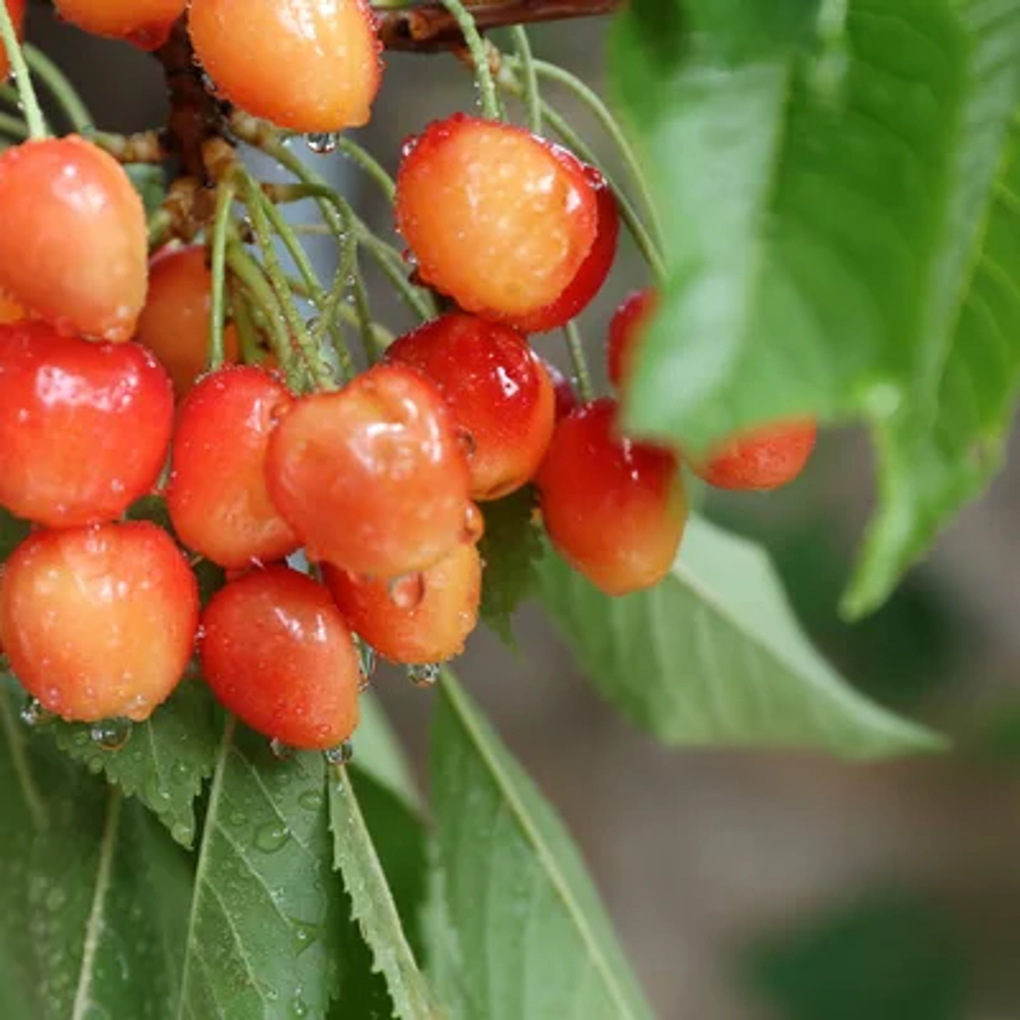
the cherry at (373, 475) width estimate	2 centimetres
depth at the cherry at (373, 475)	26 centimetres
